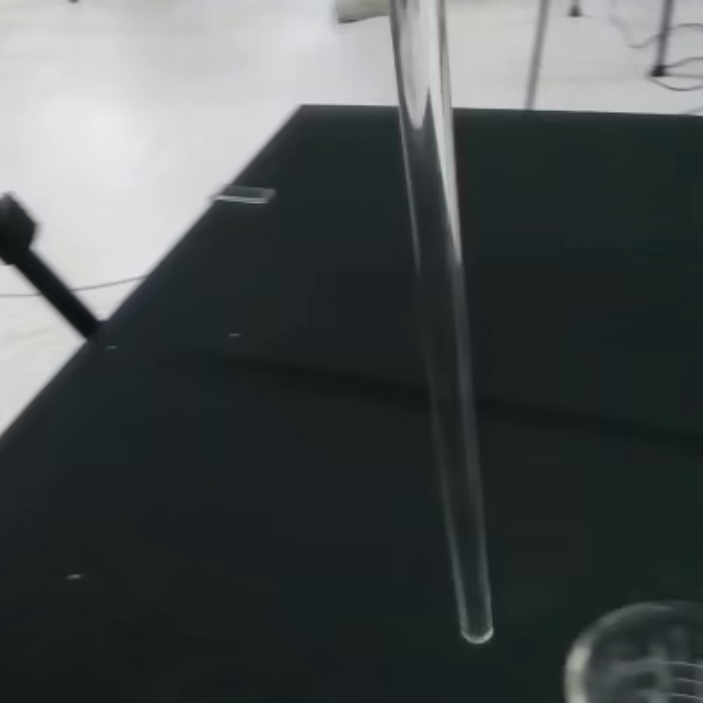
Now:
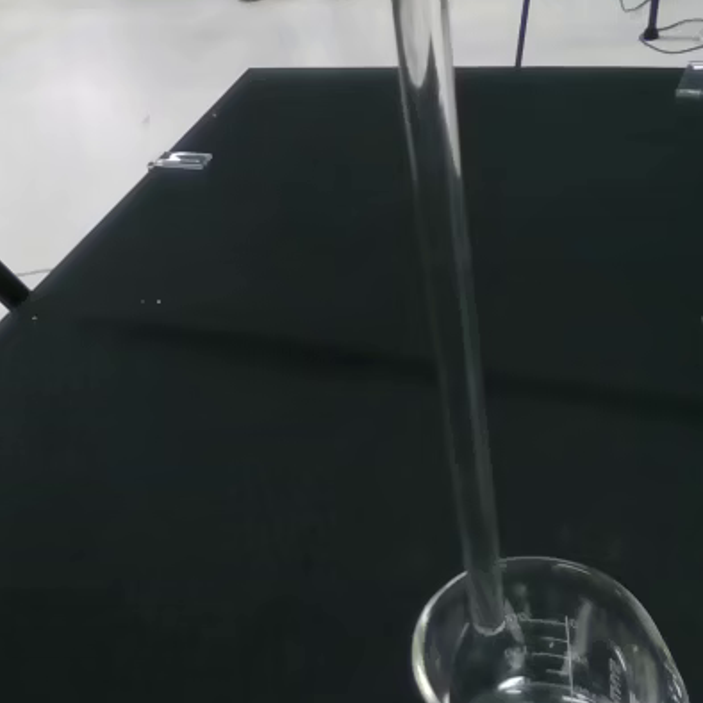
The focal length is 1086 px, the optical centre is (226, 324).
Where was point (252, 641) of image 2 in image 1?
[362, 671]
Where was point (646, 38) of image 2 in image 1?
[654, 75]
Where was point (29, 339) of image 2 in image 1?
[106, 368]
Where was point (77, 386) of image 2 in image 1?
[162, 416]
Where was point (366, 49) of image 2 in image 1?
[377, 83]
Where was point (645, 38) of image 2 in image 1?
[652, 75]
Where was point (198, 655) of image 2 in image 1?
[310, 684]
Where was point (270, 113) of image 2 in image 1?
[329, 150]
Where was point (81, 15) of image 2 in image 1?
[91, 37]
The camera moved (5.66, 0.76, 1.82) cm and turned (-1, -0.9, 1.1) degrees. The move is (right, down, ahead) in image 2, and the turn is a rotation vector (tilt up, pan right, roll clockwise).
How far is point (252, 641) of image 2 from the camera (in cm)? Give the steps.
Same point in image 1: (362, 671)
Lens distortion: small
Corrected for the turn = (362, 671) rotated by (1, 0.9, -1.1) degrees = (385, 648)
Parallax in x = 385 - 252 = 133 px
Pixels from centre = 385 - 226 = 159 px
Depth = (focal length × move right - pixels from centre × move ahead) / parallax = (1086 × 5.66 - 159 × 1.82) / 133 = (6146.76 - 289.38) / 133 = 5857.38 / 133 = 44.0 cm
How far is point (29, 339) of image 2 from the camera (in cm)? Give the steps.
Same point in image 1: (106, 368)
Lens distortion: small
Corrected for the turn = (106, 368) rotated by (1, 0.9, -1.1) degrees = (124, 351)
Parallax in x = 124 - 29 = 95 px
Pixels from centre = 124 - 226 = -102 px
Depth = (focal length × move right - pixels from centre × move ahead) / parallax = (1086 × 5.66 - (-102) × 1.82) / 95 = (6146.76 - (-185.64)) / 95 = 6332.4 / 95 = 66.7 cm
